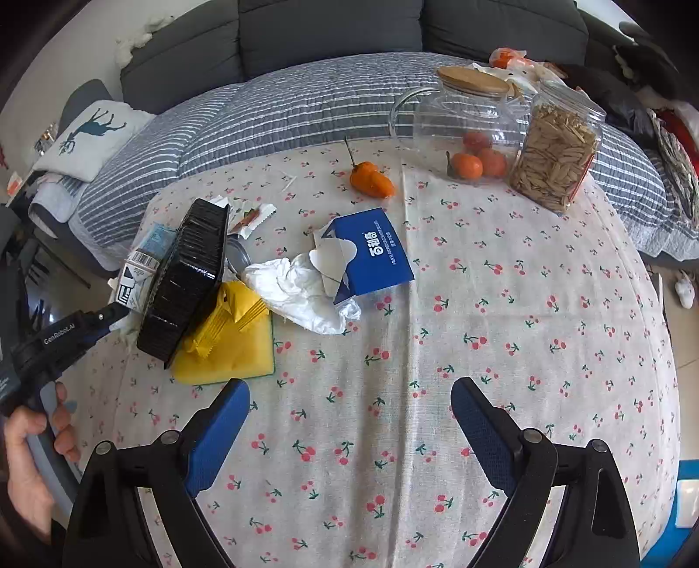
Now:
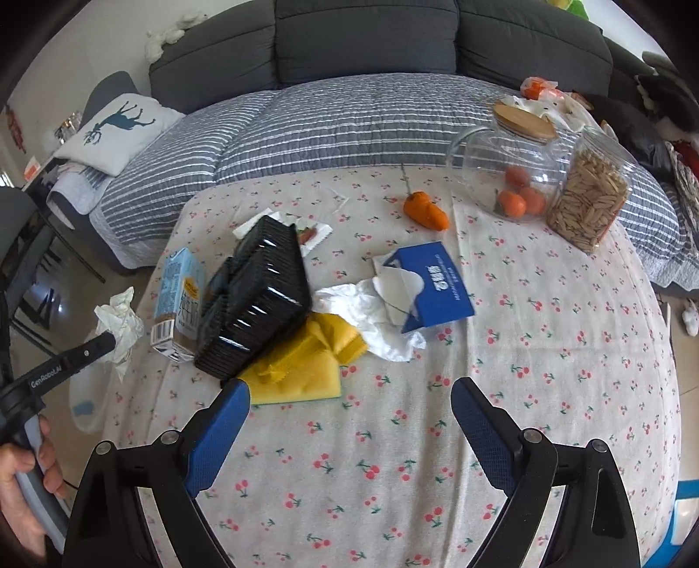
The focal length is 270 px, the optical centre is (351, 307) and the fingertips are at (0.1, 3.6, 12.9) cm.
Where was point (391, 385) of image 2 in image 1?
[325, 360]
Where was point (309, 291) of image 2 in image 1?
[223, 263]
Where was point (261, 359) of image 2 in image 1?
[188, 336]
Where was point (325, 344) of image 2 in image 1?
[230, 313]
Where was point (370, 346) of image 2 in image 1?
[297, 318]
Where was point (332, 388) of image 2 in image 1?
[261, 363]
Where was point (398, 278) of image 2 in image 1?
[337, 249]
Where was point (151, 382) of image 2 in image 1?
[116, 373]
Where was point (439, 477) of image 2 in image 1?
[379, 461]
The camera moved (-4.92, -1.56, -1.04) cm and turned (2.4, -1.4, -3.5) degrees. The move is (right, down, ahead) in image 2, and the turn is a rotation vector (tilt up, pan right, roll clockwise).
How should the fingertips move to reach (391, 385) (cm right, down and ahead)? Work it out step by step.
Same point in image 1: (325, 360)
Lens distortion: small
With the camera's turn undone = (325, 360) rotated by (-2.4, 1.4, 3.5) degrees = (328, 370)
Shift in x = 328 - 391 = -63 px
Pixels from centre = 328 - 351 = -23 px
Depth = (focal length · move right - pixels from centre · move ahead) / shift = (270 · (-4.92) - (-23) · (-1.04)) / (-63) = (-1328.4 - 23.92) / (-63) = -1352.32 / (-63) = 21.5 cm
Right of the camera ≈ 3.3 cm
Down from the camera ≈ 6.4 cm
Offset = (right, down, depth) - fingertips = (3.3, 6.4, 21.5) - (0.1, 3.6, 12.9) = (3.2, 2.8, 8.6) cm
If I closed now, would that point be between the fingertips? no
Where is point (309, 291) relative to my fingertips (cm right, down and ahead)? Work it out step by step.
Same point in image 1: (223, 263)
Lens distortion: too large to triangulate
Depth ≈ 17.0 cm
Right of the camera = (x - centre x) · depth / focal length = (309 - 351) · 17.0 / 270 = -2.6 cm
Down from the camera = (y - centre y) · depth / focal length = (291 - 307) · 17.0 / 270 = -1.0 cm
Offset = (right, down, depth) - fingertips = (-2.6, -1.0, 17.0) - (0.1, 3.6, 12.9) = (-2.7, -4.6, 4.1) cm
If I closed now, would that point be between the fingertips? no
